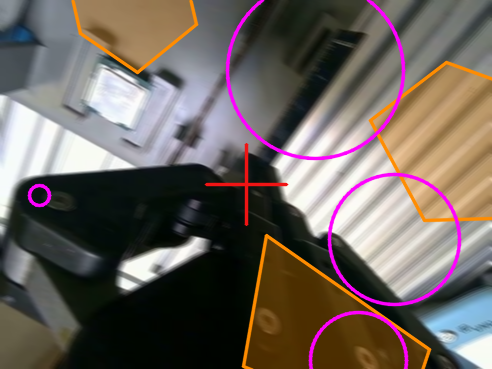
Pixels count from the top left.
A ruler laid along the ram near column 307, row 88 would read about 7 centimeters.
